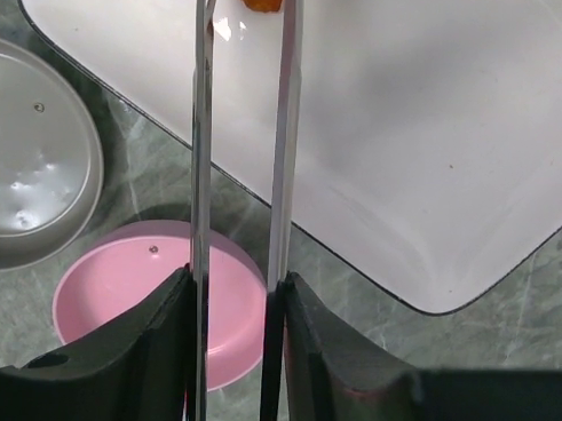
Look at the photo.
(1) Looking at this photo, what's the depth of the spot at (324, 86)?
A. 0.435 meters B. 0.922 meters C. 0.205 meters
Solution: C
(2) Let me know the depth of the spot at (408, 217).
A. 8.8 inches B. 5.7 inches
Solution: A
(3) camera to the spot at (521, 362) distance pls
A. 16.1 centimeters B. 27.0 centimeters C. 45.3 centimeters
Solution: B
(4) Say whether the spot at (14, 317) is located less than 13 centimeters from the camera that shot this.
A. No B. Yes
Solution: A
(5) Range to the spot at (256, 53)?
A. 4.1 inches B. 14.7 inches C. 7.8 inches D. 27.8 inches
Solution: C
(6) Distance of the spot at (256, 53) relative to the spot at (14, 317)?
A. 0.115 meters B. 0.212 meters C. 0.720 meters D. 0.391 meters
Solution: B
